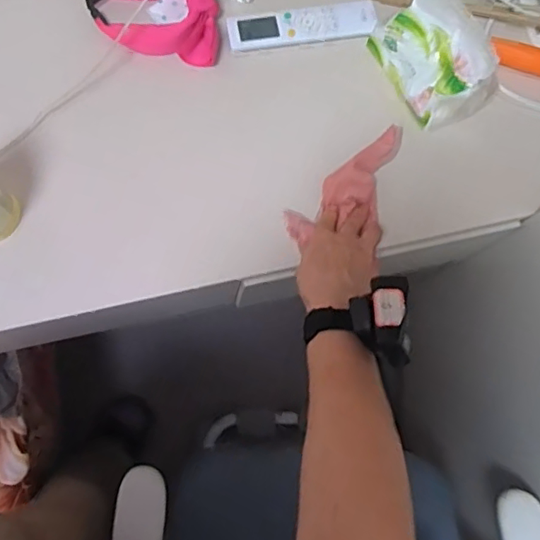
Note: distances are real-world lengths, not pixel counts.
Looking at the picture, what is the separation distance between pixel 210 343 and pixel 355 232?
76.4cm

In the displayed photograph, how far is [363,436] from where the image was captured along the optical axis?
1.356 ft

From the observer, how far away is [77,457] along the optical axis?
1.26 m

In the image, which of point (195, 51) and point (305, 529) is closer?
point (305, 529)

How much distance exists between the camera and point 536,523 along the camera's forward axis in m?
0.80

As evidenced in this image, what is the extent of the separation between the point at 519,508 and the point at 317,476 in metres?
0.50

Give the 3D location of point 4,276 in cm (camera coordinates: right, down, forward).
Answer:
(-31.1, 0.8, 63.4)

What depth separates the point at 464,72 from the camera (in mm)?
643

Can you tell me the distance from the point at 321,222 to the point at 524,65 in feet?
1.17

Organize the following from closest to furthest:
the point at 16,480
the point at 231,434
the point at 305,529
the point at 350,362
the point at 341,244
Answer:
the point at 305,529
the point at 350,362
the point at 341,244
the point at 16,480
the point at 231,434

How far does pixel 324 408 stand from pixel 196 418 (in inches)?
34.53

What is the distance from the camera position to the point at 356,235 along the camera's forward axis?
1.989 ft

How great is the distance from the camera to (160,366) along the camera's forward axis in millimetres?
1339

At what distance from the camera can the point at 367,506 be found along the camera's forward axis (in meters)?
0.38

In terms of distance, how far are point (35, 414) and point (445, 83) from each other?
78.7 centimetres

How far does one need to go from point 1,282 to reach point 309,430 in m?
0.40

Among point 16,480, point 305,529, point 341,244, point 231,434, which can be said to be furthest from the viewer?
point 231,434

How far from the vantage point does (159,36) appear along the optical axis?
65.1 centimetres

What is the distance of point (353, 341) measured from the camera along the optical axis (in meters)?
0.47

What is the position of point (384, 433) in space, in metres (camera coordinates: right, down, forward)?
(0.074, 0.106, 0.412)

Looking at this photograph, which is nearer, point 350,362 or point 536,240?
point 350,362

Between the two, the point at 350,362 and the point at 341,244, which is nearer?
the point at 350,362

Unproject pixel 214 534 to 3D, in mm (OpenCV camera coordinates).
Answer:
(-86, 377, 881)
